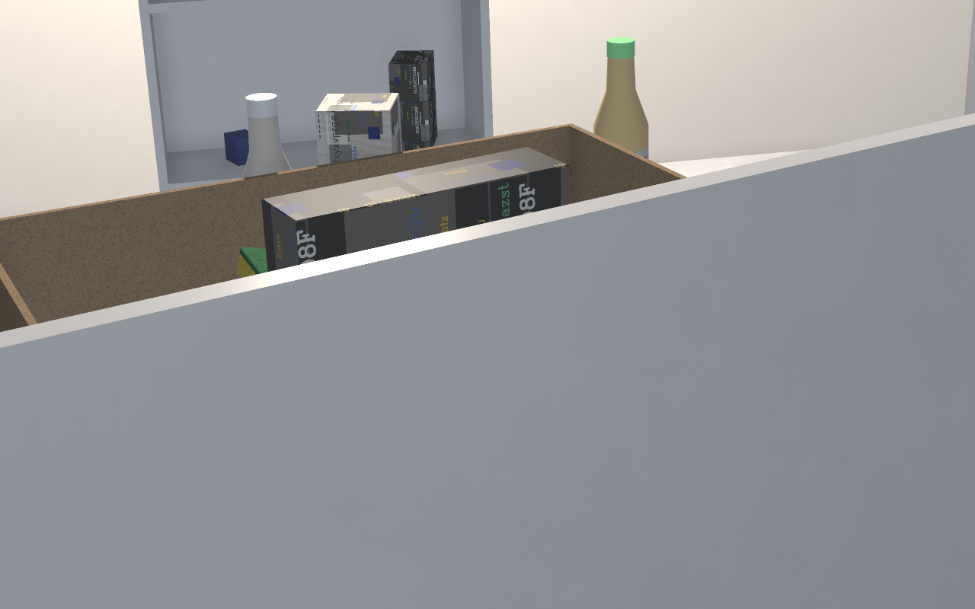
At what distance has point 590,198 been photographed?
1.62 meters

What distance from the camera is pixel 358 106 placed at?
1564 millimetres

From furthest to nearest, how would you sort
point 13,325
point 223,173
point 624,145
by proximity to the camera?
point 223,173
point 624,145
point 13,325

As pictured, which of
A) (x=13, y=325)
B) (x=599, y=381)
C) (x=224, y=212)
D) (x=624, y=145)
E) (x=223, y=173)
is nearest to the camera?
(x=599, y=381)

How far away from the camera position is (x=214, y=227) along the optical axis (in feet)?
4.91

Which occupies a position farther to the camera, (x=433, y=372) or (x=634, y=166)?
(x=634, y=166)

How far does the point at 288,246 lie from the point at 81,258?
1.748ft

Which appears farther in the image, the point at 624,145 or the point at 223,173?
the point at 223,173

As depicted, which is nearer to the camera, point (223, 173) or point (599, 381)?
point (599, 381)

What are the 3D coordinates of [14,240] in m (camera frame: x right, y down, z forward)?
(-0.417, -0.056, 1.417)

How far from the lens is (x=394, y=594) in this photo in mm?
944

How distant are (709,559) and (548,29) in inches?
138.73

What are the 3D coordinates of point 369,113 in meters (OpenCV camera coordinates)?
(-0.113, -0.184, 1.550)

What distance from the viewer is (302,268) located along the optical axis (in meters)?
0.86

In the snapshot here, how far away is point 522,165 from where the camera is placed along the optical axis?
41.25 inches

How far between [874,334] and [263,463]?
1.464 ft

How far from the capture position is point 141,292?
1486 millimetres

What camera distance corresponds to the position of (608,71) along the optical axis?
67.60 inches

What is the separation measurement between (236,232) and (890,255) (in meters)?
0.67

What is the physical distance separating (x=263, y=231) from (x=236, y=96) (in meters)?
1.30

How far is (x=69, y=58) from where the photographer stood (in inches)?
167.41

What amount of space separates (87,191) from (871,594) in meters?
3.53

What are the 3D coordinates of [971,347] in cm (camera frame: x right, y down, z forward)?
(34.5, 3.1, 114.7)
